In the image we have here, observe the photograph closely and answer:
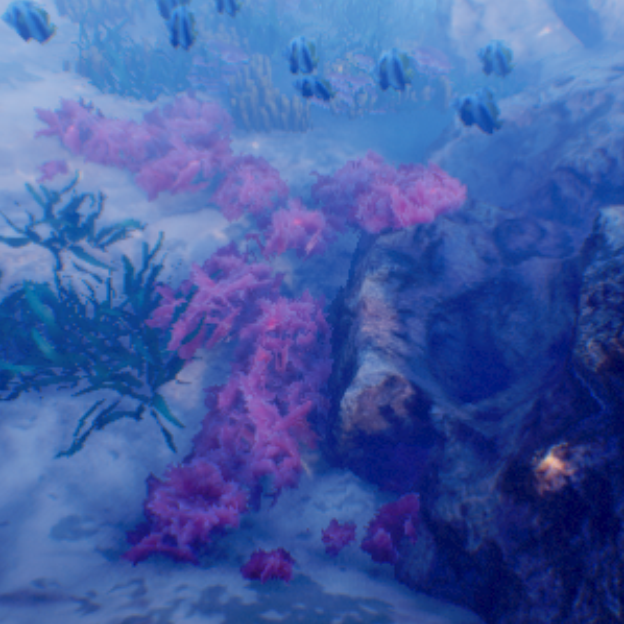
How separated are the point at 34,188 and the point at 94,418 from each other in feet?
12.5

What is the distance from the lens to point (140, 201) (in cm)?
1014

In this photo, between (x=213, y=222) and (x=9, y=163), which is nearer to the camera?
(x=213, y=222)

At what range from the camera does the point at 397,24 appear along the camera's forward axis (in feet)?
55.1

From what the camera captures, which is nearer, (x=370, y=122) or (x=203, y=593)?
(x=203, y=593)

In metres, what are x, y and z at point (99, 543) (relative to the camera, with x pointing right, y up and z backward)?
(-1.79, -1.96, -5.68)

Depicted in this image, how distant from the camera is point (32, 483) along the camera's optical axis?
253 inches

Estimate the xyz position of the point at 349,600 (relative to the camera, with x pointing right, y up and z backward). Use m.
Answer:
(0.27, -2.05, -4.72)

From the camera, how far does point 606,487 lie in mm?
4362

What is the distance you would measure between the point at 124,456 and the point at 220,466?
116cm

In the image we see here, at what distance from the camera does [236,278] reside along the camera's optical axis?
8.29 m

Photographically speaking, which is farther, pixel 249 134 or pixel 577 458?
pixel 249 134

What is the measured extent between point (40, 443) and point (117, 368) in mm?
1107

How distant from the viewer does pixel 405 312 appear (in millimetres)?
7104

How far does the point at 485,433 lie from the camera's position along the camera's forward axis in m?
5.71

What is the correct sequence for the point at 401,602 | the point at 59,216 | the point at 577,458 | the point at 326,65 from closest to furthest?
the point at 577,458
the point at 401,602
the point at 59,216
the point at 326,65

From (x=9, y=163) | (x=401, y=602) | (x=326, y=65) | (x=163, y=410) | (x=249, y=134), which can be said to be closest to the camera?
(x=401, y=602)

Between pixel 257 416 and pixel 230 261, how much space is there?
2.26 m

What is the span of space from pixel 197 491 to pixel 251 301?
2.99m

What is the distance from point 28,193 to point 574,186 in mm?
7676

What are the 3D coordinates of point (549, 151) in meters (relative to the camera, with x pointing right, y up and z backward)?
(3.55, 2.38, -9.83)

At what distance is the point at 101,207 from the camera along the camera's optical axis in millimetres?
9293

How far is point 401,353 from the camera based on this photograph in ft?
22.1
